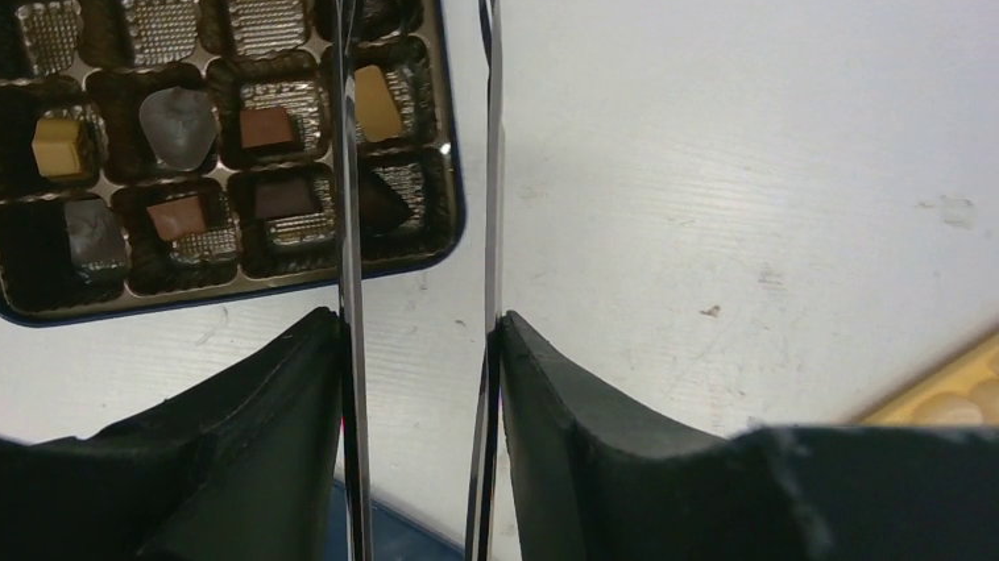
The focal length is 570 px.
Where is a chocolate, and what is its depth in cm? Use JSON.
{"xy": [178, 215], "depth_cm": 22.5}
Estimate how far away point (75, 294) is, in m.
0.226
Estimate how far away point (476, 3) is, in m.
0.271
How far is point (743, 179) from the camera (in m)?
0.304
